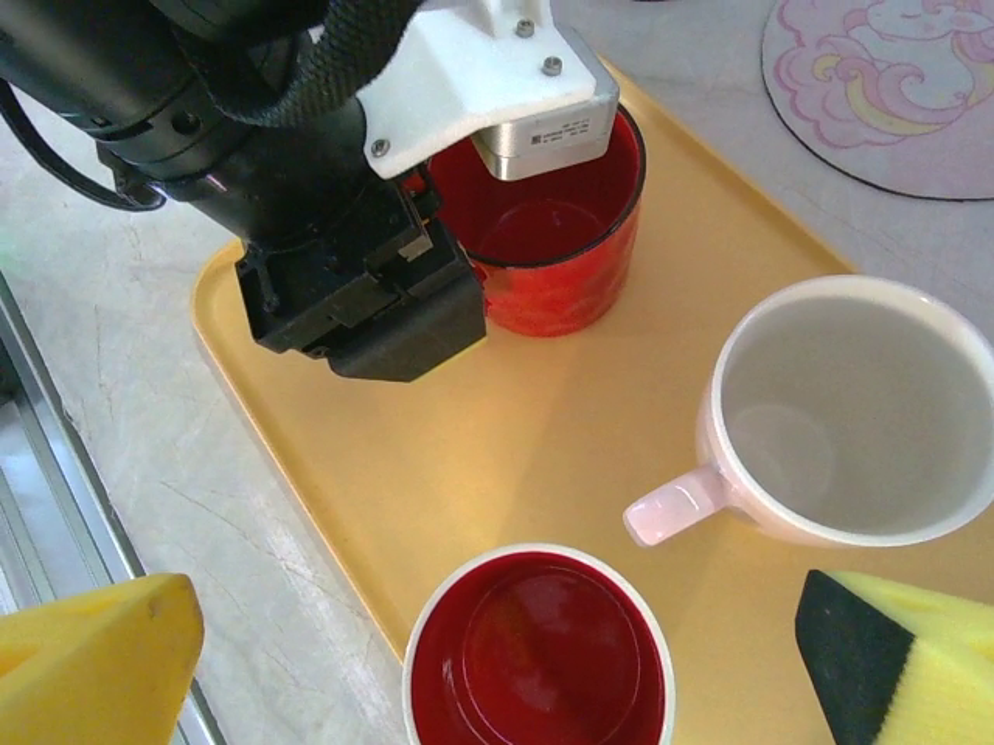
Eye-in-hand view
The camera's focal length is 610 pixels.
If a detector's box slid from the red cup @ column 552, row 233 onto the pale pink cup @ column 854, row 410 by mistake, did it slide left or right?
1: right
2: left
1

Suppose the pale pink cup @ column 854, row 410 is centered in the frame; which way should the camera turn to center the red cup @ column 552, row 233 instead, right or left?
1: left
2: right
1

